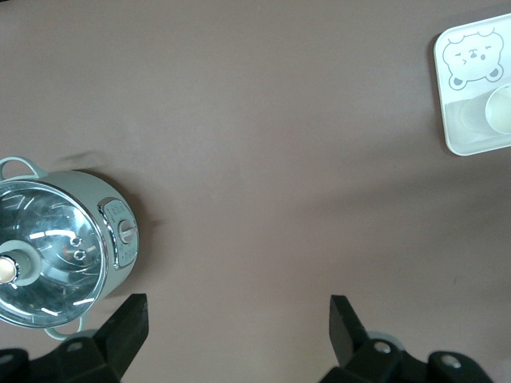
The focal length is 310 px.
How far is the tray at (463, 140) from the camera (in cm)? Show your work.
Real span ≈ 22.5 cm
Opposite edges: (472, 22), (472, 154)
Apparent span = 154 - 22 = 132 px
Depth = focal length · real span / apparent span = 310 · 22.5 / 132 = 52.8 cm
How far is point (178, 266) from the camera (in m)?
0.616
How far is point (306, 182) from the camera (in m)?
0.581
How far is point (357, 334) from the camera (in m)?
0.115
